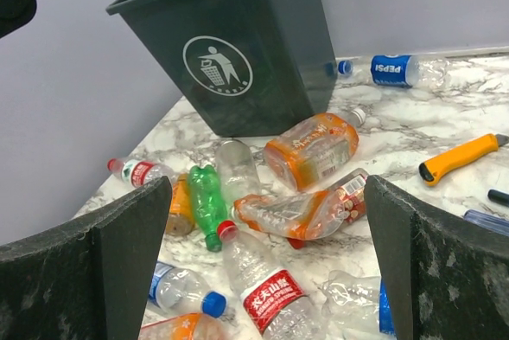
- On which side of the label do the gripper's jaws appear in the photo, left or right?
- right
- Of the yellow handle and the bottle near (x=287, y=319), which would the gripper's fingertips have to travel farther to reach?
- the yellow handle
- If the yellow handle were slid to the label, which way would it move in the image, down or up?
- down
